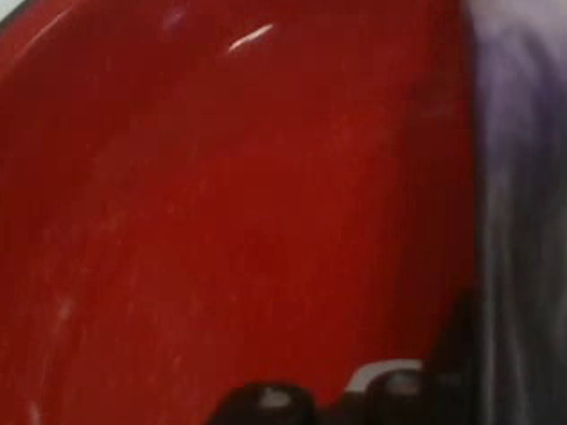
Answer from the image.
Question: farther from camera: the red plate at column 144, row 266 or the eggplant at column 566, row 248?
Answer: The red plate, I'd say.

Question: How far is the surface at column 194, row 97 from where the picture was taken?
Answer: The camera is 9.2 inches from the surface at column 194, row 97.

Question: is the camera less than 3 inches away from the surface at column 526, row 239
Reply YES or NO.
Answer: NO

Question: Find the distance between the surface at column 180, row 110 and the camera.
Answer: Around 9.2 inches.

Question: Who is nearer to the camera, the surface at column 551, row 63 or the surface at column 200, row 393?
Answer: It's the surface at column 551, row 63.

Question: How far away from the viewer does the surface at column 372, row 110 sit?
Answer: Depth: 9.3 inches.

